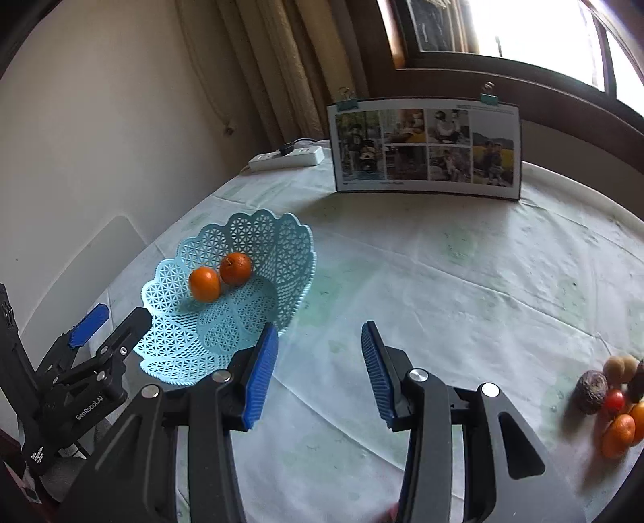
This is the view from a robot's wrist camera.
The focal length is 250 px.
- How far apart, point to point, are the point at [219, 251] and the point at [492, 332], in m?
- around 0.320 m
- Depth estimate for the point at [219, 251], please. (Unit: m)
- around 0.305 m
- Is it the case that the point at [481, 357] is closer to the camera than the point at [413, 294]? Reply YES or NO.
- YES
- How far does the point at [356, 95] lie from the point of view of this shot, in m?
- around 0.679 m
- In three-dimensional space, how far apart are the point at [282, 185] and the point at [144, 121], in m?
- around 0.574 m
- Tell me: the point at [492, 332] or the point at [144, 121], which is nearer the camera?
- the point at [492, 332]
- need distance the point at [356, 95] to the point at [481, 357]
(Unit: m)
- around 0.829 m
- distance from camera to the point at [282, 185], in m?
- around 0.456 m
